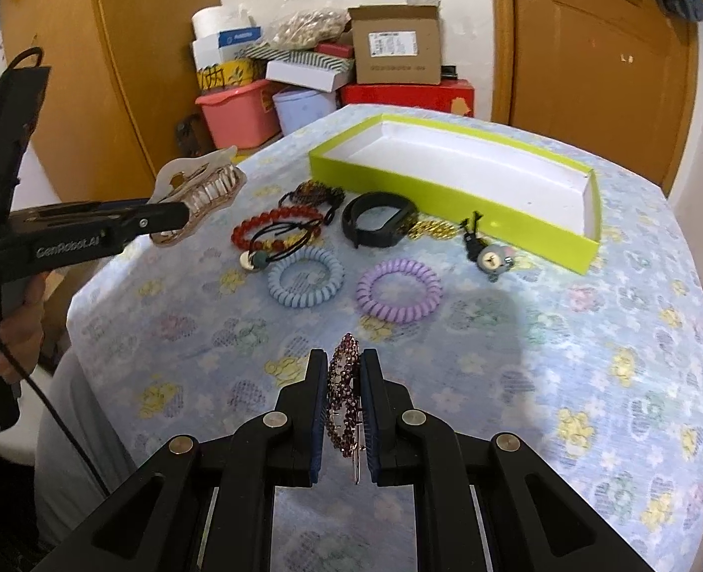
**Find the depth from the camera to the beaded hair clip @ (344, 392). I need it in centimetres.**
10.5 centimetres.

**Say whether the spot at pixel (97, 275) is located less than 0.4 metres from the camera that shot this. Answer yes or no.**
Yes.

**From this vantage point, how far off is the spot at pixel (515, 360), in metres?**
0.155 metres.

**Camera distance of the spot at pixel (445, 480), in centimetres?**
5.2 centimetres.

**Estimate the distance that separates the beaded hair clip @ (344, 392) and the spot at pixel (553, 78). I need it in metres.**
1.105 metres.

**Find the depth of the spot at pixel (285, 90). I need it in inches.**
30.0 inches.

